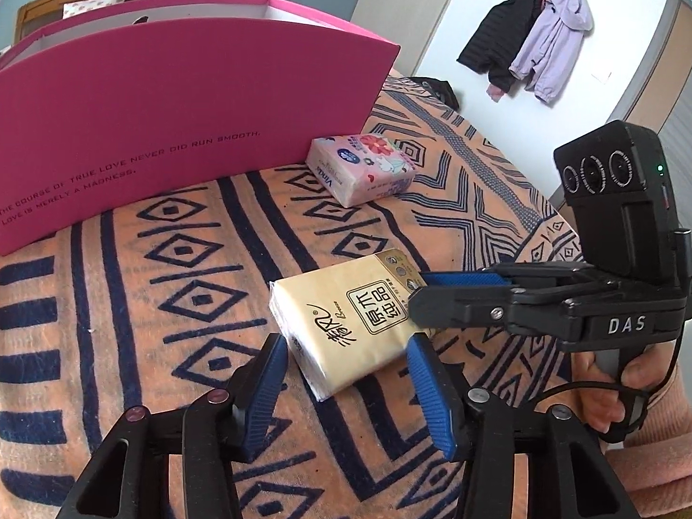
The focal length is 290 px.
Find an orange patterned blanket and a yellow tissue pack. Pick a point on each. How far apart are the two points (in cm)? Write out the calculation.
Orange patterned blanket: at (124, 310), depth: about 10.7 cm
Yellow tissue pack: at (341, 310), depth: about 12.1 cm
Offset across the image: about 10.2 cm
Depth offset = 12.1 - 10.7 = 1.4 cm
Distance = sqrt(offset across the image^2 + depth offset^2) = sqrt(10.2^2 + 1.4^2) = 10.3 cm
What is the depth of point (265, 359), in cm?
9.5
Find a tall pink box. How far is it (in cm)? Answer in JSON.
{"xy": [156, 110], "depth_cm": 10.9}
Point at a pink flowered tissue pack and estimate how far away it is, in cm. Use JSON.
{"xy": [361, 167], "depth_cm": 19.1}
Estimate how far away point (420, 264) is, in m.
0.192
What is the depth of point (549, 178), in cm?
116.4
